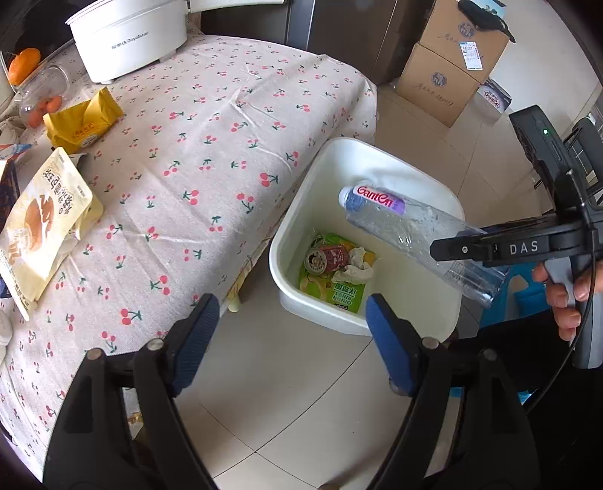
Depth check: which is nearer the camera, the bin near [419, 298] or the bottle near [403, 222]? bottle
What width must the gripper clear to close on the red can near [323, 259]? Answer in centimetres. 5.4
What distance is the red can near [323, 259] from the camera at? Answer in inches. 17.6
